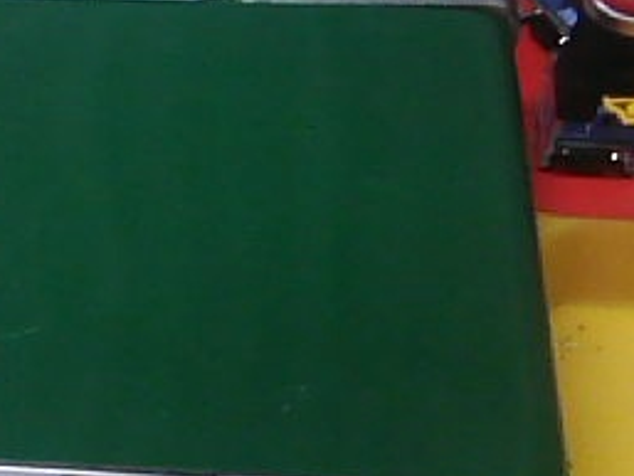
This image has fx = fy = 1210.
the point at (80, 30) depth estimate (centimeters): 33.5
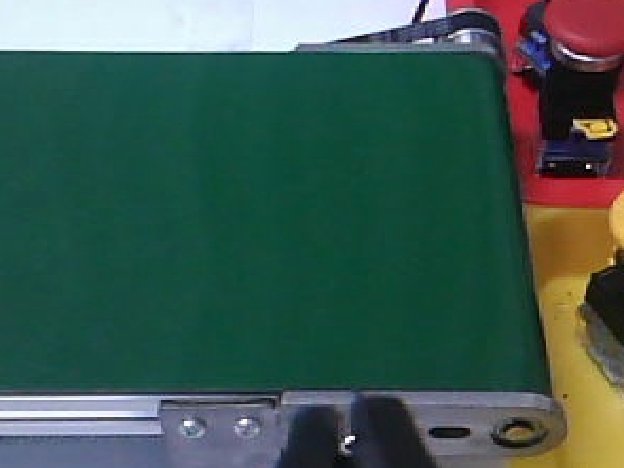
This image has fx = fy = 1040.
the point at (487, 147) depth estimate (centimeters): 35.7
